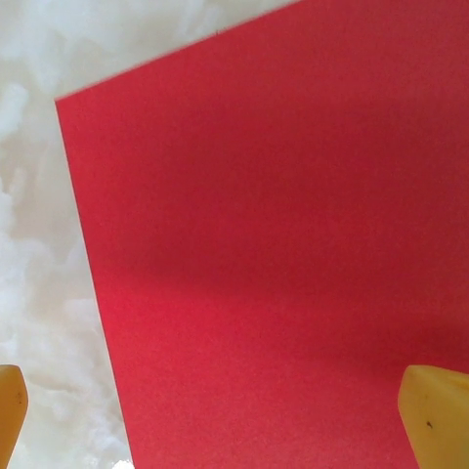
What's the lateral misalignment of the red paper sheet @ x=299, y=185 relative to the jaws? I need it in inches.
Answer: Right: 1.0 in.
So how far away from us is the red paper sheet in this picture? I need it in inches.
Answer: Approximately 4.5 in.
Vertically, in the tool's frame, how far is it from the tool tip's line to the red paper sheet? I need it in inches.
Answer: Up: 1.5 in.
